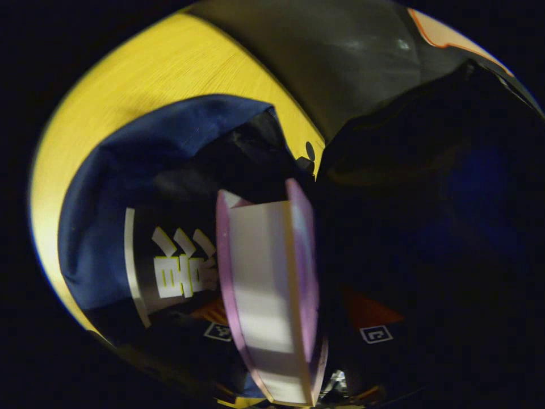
please estimate depth for the point at [364, 303]
82 mm
please estimate depth for the point at [300, 341]
48 mm
please estimate depth for the point at [247, 321]
55 mm
please estimate depth for the point at [235, 242]
59 mm
please estimate depth for the point at [273, 336]
51 mm
please estimate depth for the point at [268, 333]
52 mm
How far away from the viewer does the point at [290, 339] sit?
49 mm
How far is it from the point at [235, 242] over to the point at [364, 303]?
86 mm
